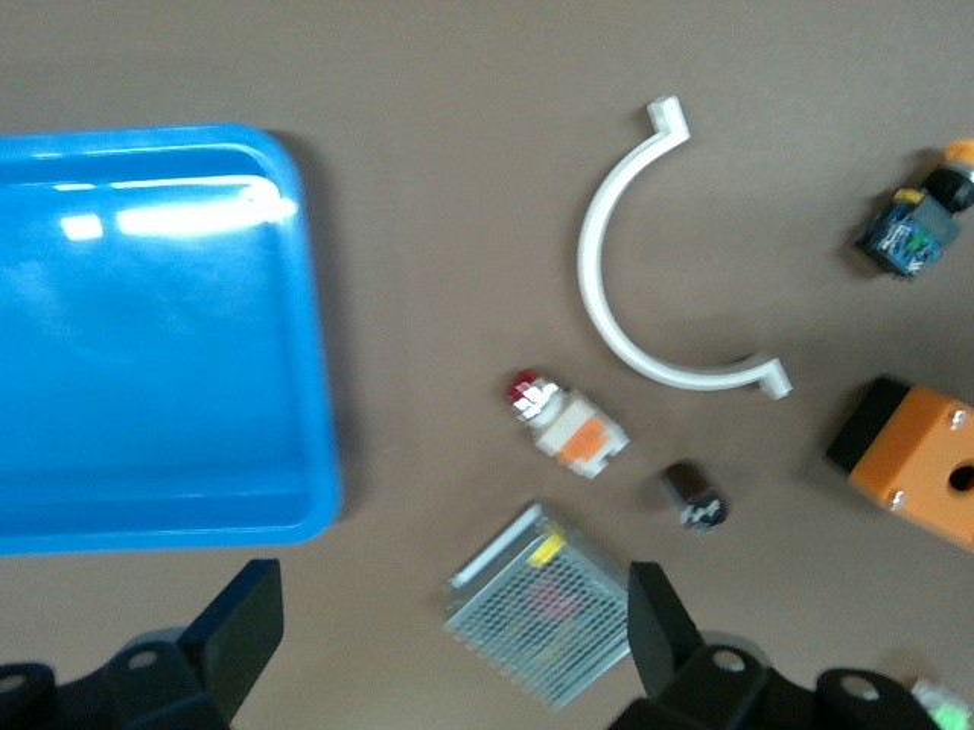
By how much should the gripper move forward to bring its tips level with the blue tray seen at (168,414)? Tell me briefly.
It's 24 centimeters.

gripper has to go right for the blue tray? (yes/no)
No.

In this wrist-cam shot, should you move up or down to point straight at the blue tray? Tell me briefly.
Shift up.

